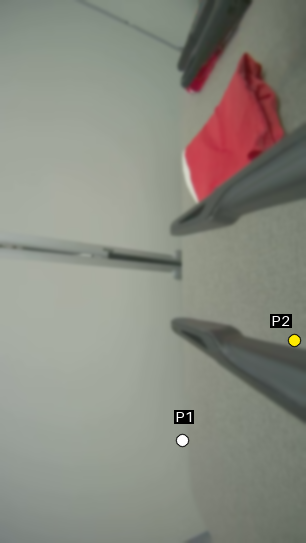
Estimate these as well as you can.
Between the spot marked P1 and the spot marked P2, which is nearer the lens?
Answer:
The spot marked P2
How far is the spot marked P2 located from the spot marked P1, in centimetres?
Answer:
Around 73.6 cm
